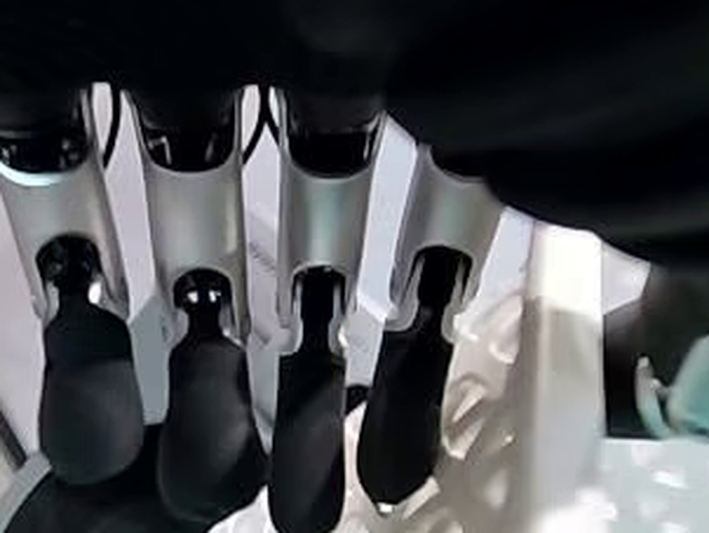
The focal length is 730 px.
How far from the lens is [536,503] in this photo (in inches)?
3.67

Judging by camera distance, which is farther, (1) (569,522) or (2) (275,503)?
(2) (275,503)

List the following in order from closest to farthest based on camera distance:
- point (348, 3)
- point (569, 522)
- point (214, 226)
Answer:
1. point (348, 3)
2. point (569, 522)
3. point (214, 226)

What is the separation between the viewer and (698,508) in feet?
0.78

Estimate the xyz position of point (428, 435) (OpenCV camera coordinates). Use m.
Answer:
(0.012, 0.028, 0.120)

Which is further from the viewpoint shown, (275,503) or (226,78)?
(275,503)

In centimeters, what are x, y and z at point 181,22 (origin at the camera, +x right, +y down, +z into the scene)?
(-1.4, -2.0, 6.4)

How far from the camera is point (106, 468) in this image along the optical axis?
0.11 metres

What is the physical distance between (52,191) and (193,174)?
0.069 ft

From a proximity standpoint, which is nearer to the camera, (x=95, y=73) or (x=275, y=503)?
(x=95, y=73)

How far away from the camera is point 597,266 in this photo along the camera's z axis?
4.81 inches

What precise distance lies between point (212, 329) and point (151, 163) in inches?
1.13

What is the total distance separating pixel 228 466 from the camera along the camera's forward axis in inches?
4.54

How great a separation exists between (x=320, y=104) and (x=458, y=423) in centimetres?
6.1

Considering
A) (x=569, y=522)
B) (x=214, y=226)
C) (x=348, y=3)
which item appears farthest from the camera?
(x=214, y=226)

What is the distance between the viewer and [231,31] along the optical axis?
0.06 m

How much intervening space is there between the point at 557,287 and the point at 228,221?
0.05m

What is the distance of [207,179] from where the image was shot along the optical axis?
0.11m

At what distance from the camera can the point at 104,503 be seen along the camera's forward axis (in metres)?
0.59

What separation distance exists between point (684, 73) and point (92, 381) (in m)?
0.09

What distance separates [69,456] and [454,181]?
7.0 centimetres

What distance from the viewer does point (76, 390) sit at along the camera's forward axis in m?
0.11

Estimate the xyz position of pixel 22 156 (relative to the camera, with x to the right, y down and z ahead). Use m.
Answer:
(-0.048, -0.016, 0.105)
